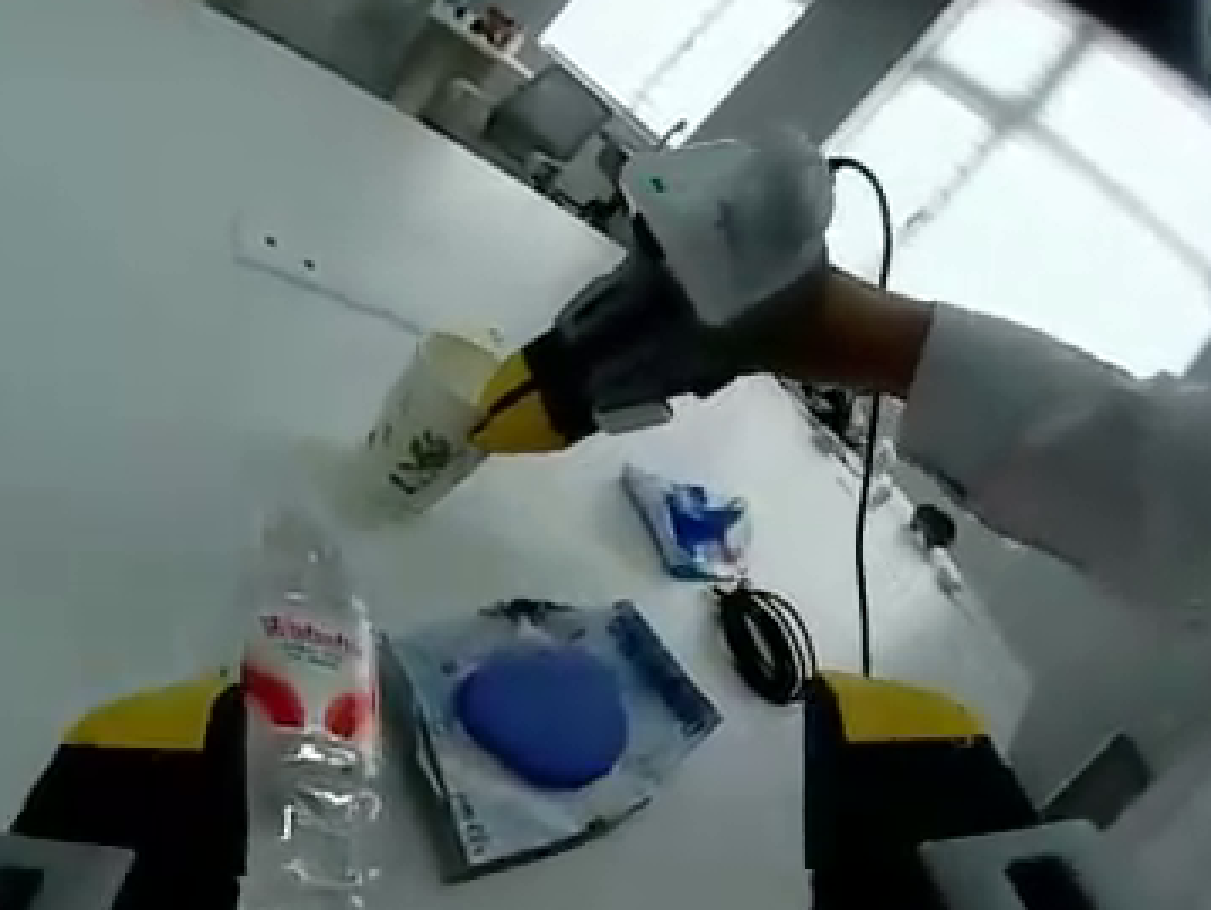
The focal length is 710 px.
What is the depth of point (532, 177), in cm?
298.5
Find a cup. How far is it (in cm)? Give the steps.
Location: (417, 458)
Edge pixels: (392, 513), (476, 343)
Size in pixels = √((476 - 392)² + (513 - 343)²) = 190 px
Actual size ≈ 10.3 cm
Distance from the camera = focal length × actual size / size in pixels = 710 × 10.3 / 190 = 38.5 cm
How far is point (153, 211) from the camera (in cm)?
41.6
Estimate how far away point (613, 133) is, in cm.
355.4
